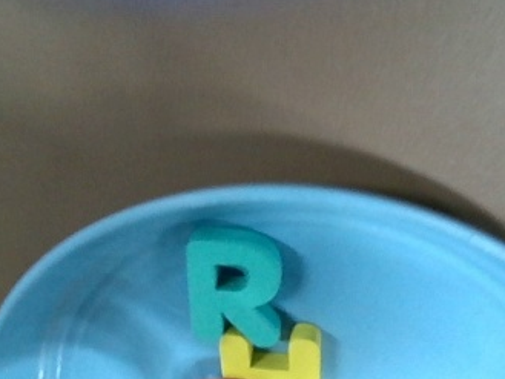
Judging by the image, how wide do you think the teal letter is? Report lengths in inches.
~1.0in

